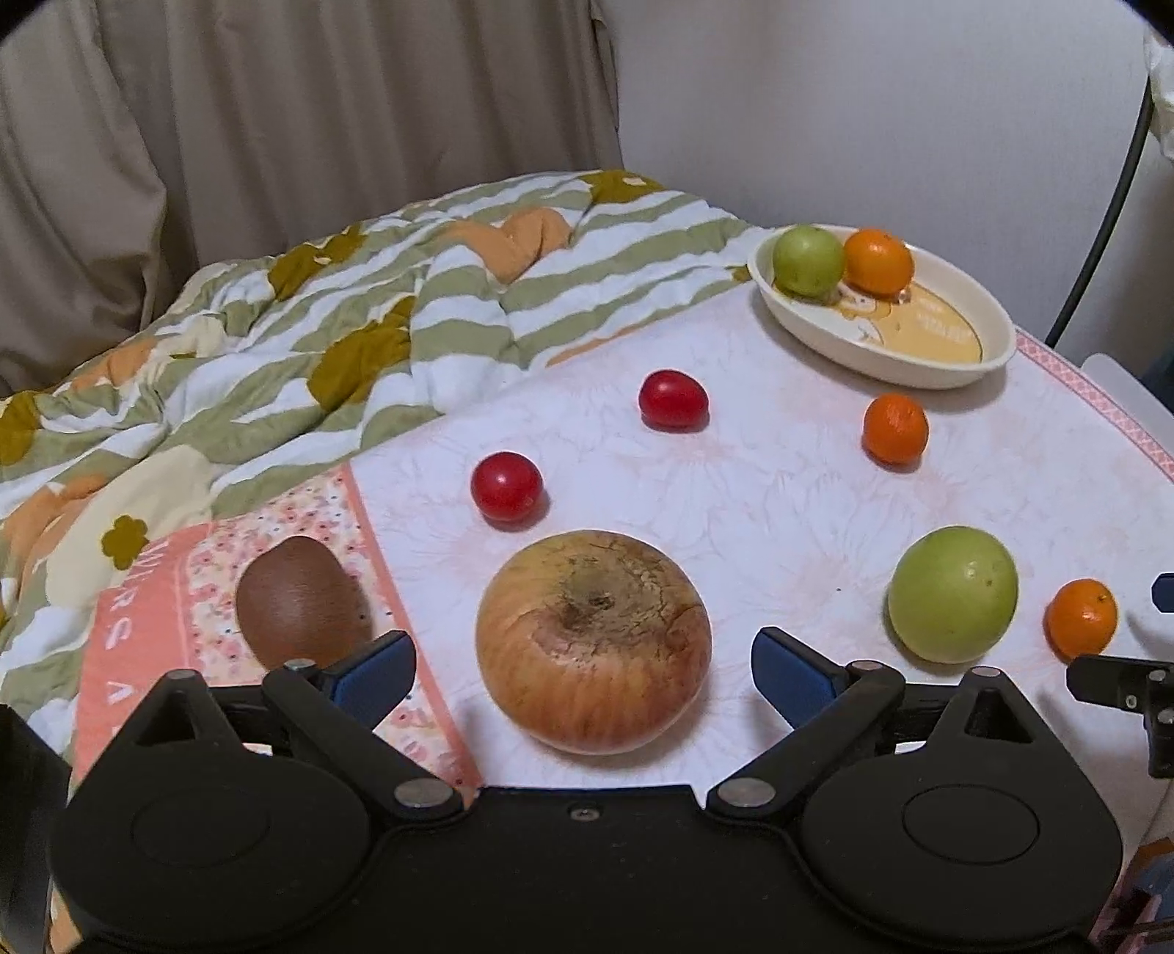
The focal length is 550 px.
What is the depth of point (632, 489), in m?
0.254
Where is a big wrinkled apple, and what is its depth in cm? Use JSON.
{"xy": [593, 641], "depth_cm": 14.1}
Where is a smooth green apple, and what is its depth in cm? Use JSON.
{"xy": [952, 593], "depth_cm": 15.8}
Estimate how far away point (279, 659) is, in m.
0.181
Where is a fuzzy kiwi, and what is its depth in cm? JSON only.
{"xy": [298, 602], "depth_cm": 18.6}
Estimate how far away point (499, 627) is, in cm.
14.9
